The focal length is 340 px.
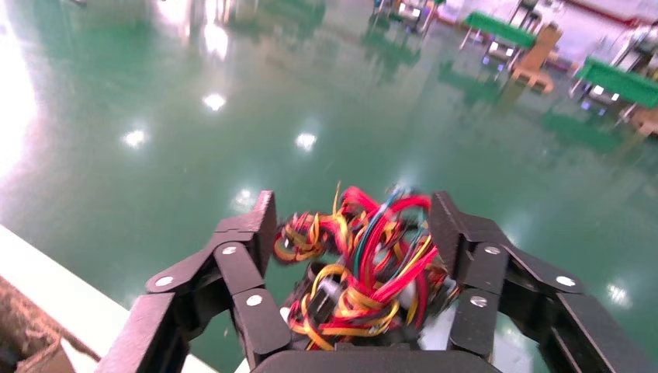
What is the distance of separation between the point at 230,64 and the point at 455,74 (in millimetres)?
3190

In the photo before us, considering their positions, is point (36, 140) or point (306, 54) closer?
point (36, 140)

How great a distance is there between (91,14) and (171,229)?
7.974 feet

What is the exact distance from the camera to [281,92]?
274.0cm

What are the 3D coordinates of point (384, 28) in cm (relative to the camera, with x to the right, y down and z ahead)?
(88.0, -267.8, 558.5)

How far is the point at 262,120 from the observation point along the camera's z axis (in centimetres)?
232.5

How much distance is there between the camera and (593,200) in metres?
2.885

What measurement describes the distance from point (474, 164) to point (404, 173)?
0.820 meters

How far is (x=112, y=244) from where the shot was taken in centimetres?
133.2

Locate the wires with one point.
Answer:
(373, 265)

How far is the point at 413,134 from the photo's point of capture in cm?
291.9

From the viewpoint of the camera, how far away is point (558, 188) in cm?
288.6

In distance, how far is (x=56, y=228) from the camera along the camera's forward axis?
131.7 cm

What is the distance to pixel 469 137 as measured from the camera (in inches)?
126.59

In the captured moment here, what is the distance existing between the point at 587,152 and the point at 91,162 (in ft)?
14.771

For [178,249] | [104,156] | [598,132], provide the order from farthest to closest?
[598,132] > [104,156] > [178,249]

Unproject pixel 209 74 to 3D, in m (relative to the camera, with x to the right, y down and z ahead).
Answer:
(-0.929, -0.881, 2.581)

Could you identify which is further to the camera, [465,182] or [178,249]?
[465,182]
